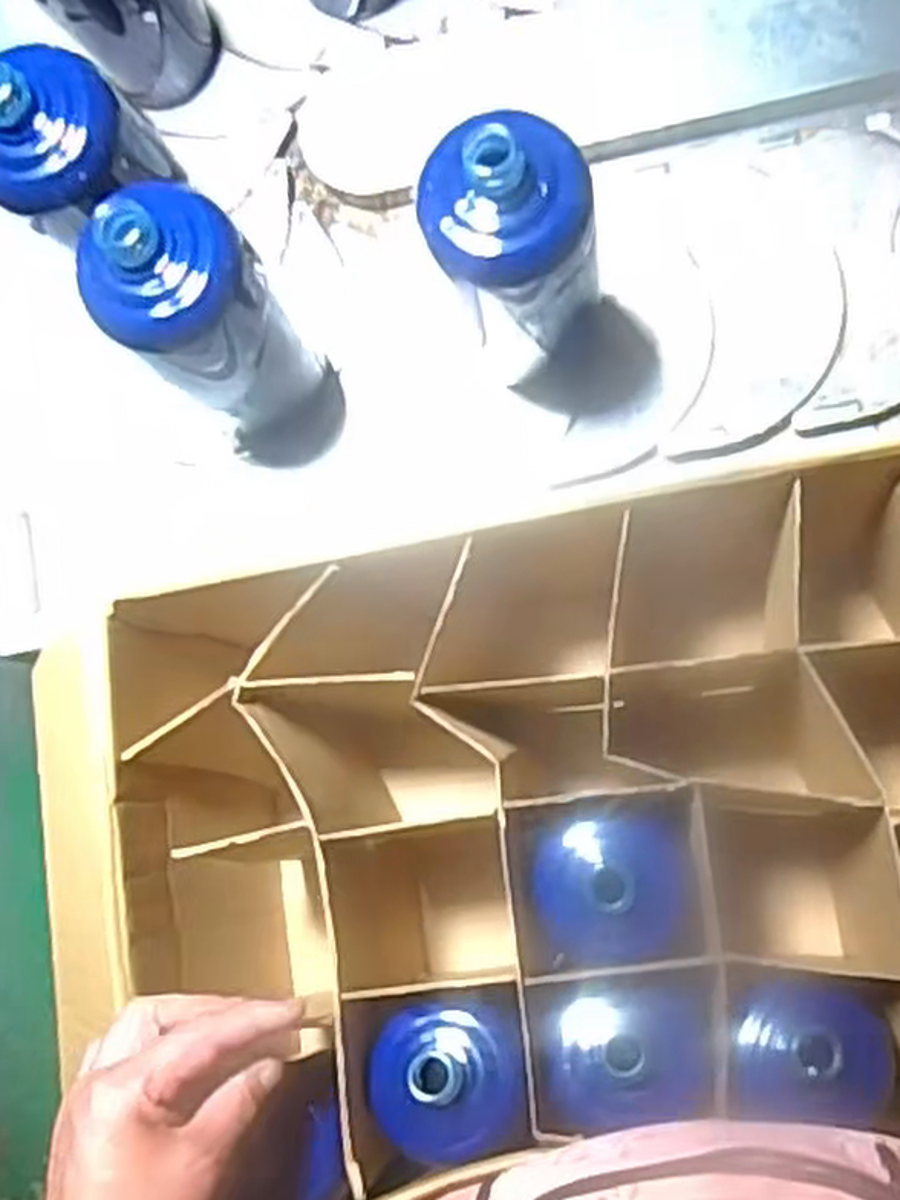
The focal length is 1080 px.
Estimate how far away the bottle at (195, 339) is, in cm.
57.0
